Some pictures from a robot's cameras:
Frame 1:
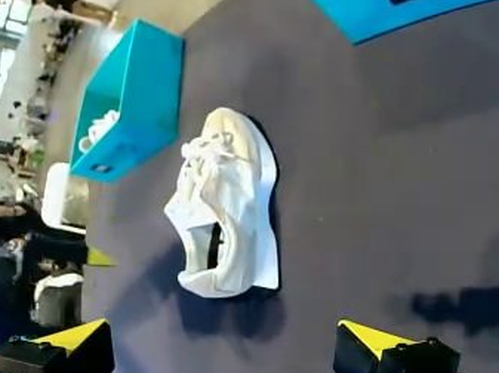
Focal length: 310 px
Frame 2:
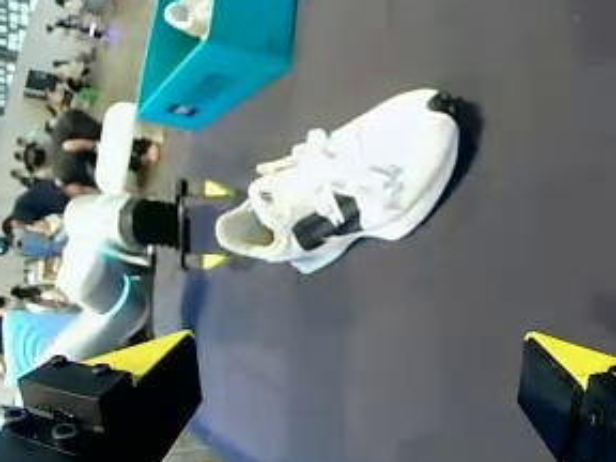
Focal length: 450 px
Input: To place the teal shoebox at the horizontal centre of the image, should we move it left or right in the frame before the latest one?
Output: Right.
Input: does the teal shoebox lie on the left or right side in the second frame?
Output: Left.
